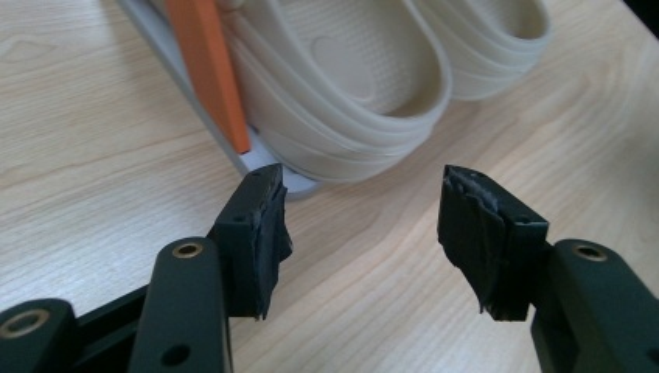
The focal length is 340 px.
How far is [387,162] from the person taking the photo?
0.500 ft

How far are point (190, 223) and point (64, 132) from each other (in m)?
0.067

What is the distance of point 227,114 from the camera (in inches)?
5.69

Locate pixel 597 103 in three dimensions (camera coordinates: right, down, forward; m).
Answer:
(0.251, -0.078, 0.313)

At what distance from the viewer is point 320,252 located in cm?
16.6

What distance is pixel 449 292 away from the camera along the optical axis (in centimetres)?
18.2

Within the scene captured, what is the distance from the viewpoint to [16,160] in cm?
13.7

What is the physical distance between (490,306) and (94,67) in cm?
19.4

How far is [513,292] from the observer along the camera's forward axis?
0.077m

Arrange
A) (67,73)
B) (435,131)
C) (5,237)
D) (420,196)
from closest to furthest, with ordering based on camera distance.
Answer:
(5,237) < (67,73) < (420,196) < (435,131)

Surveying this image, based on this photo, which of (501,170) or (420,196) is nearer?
(420,196)

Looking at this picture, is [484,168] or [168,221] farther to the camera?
[484,168]

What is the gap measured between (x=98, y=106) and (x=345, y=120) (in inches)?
4.64

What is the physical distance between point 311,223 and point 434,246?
7.3 centimetres

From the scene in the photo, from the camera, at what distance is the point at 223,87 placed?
5.40 inches

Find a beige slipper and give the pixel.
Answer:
(348,86)

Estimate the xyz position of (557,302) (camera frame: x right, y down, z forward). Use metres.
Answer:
(0.046, 0.023, 0.067)

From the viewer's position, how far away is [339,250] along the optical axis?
0.170 meters
